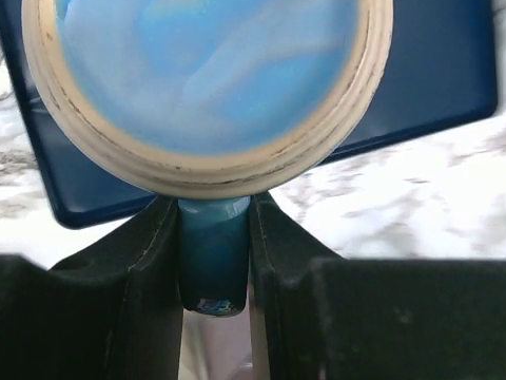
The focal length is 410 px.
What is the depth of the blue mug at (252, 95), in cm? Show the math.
True span ≈ 7.9 cm
Edges: (40, 95), (372, 95)
Span in pixels = 372 − 40 = 332 px
Depth = focal length × true span ÷ span in pixels = 410 × 7.9 ÷ 332 = 9.8 cm
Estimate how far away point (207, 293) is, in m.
0.112
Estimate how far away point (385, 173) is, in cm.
34.2
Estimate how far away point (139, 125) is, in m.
0.097
